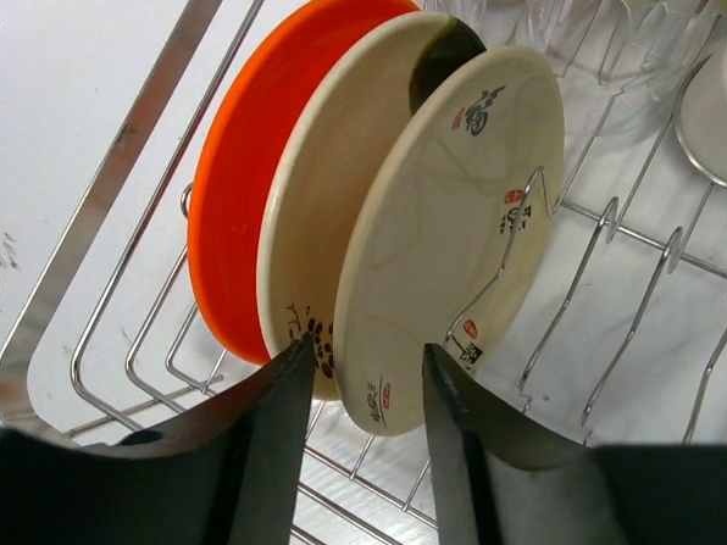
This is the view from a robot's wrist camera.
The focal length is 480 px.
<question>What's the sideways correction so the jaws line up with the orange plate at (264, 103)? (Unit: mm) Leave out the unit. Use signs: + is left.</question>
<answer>+30</answer>
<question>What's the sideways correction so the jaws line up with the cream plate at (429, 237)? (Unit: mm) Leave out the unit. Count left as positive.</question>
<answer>-22</answer>
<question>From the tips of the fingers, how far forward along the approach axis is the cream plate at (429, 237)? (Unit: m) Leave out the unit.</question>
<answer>0.049</answer>
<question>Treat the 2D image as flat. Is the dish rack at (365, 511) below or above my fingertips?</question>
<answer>below</answer>
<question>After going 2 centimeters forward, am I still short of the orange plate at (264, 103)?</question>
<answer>yes</answer>
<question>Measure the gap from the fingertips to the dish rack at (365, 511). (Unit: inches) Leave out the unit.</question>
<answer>5.8</answer>
